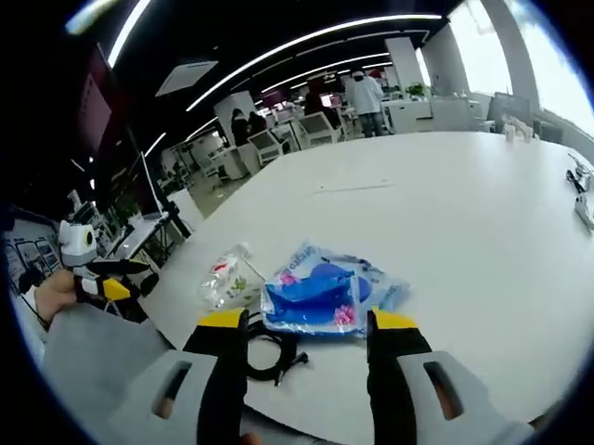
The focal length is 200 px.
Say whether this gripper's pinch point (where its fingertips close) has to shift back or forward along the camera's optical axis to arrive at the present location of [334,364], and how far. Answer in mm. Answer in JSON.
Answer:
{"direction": "forward", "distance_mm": 77}

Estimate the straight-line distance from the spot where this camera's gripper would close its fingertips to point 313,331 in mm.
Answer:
134

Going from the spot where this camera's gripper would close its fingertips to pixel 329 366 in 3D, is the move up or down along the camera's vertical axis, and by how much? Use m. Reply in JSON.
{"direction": "down", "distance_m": 0.129}

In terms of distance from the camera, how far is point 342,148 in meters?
0.942

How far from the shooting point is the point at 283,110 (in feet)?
10.847

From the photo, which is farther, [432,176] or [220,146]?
[220,146]

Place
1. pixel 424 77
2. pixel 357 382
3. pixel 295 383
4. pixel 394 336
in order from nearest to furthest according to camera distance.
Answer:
pixel 394 336 → pixel 357 382 → pixel 295 383 → pixel 424 77

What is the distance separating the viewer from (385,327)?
0.082m

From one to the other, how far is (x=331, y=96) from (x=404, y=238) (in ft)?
11.407

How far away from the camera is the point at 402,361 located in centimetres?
5.5

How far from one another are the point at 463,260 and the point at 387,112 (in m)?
3.107

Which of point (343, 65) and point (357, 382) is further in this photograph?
point (343, 65)

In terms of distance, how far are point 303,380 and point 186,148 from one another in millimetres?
6435

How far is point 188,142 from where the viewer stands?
4.782 meters

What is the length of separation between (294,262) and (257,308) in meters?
0.111

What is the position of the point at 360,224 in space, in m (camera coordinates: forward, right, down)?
(0.421, 0.121, 0.000)

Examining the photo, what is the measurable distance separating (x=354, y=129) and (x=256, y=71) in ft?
12.624

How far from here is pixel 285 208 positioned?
0.606 meters

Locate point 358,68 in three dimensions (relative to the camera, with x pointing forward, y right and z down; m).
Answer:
(2.033, 0.749, -2.226)

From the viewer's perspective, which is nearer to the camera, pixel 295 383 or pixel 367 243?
pixel 295 383

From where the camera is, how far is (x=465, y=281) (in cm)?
21.8

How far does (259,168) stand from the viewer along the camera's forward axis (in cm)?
376.0

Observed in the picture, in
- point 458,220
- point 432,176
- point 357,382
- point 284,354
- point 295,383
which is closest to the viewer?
point 357,382

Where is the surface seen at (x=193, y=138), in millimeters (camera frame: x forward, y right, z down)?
(4813, -3413, -2630)

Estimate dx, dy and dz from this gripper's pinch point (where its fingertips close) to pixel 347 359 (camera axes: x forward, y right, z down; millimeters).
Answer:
(78, 43, 119)

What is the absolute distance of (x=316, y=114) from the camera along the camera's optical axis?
7.628 feet

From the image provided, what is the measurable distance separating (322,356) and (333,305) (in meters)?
0.075
